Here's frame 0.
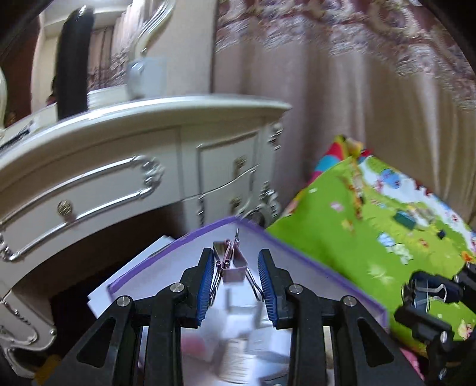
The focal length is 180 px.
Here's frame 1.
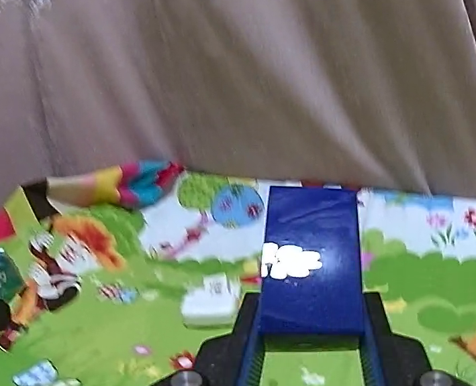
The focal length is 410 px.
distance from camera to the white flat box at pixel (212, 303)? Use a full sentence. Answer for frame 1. The white flat box at pixel (212, 303) lies at roughly 45.0 centimeters from the camera.
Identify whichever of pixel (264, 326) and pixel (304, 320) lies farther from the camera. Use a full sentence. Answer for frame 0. Between pixel (264, 326) and pixel (304, 320), the greater distance from the camera belongs to pixel (264, 326).
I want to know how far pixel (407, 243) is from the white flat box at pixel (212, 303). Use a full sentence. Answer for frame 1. The vector from pixel (407, 243) to the white flat box at pixel (212, 303) has a length of 28.3 centimeters.
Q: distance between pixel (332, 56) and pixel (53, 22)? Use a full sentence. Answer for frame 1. The vector from pixel (332, 56) to pixel (53, 22) has a length of 50.7 centimeters.
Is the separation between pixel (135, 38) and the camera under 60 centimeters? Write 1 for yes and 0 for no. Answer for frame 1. 0
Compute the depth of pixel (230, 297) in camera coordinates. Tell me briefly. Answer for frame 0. Pixel (230, 297) lies at roughly 26.9 centimeters from the camera.
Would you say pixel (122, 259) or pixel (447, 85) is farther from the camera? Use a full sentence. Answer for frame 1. Given pixel (122, 259) and pixel (447, 85), the farther one from the lens is pixel (122, 259).
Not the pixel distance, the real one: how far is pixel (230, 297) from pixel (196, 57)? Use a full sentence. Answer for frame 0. Taking depth into account, pixel (230, 297) and pixel (196, 57) are 91.1 centimeters apart.
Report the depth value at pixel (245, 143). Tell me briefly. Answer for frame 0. Measured from the camera, pixel (245, 143) is 42.8 centimeters away.
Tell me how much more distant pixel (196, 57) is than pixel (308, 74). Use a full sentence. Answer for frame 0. The depth of pixel (196, 57) exceeds that of pixel (308, 74) by 9.0 centimeters.
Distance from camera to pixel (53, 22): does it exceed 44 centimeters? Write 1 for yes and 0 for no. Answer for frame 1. 1
